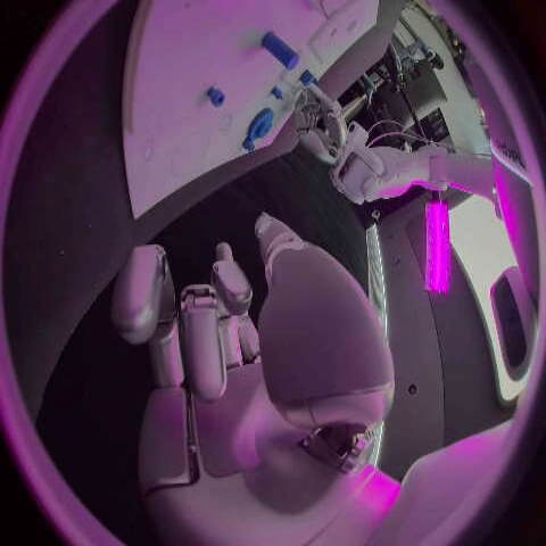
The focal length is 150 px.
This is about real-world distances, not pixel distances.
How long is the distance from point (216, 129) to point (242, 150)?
138mm

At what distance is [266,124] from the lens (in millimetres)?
240

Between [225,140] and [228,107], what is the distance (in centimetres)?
6.4

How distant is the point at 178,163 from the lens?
15.8 cm

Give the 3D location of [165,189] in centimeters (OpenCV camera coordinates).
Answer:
(-14.5, -9.4, 17.3)

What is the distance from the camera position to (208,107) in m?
0.13

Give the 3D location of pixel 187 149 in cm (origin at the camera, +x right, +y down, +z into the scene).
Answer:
(-10.4, -12.5, 15.3)

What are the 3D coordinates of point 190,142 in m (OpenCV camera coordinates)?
(-0.097, -0.130, 0.149)

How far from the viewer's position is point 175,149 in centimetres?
13.7

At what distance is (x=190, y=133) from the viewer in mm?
137

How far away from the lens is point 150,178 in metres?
0.13

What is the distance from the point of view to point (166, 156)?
5.20 inches

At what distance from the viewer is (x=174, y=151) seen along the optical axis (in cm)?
13.8

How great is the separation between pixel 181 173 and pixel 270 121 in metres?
0.18

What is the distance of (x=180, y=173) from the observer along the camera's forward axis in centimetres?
17.9
